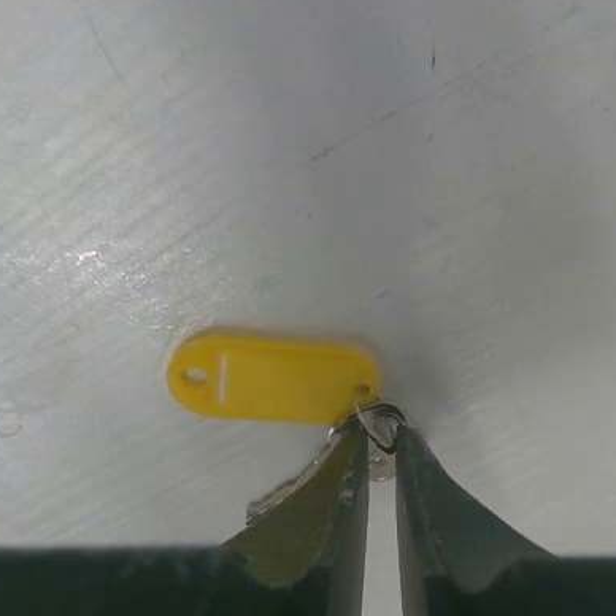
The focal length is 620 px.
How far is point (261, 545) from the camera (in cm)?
8.0
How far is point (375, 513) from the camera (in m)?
0.172
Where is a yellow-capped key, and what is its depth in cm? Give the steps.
Position in the image: (223, 377)
Opposite edges: (167, 370), (379, 389)
Size in pixels = √((379 - 167)² + (389 - 370)²) = 213 px
Actual size ≈ 4.9 cm
Distance from the camera = focal length · actual size / size in pixels = 620 · 4.9 / 213 = 14.3 cm
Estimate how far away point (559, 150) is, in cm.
13.1
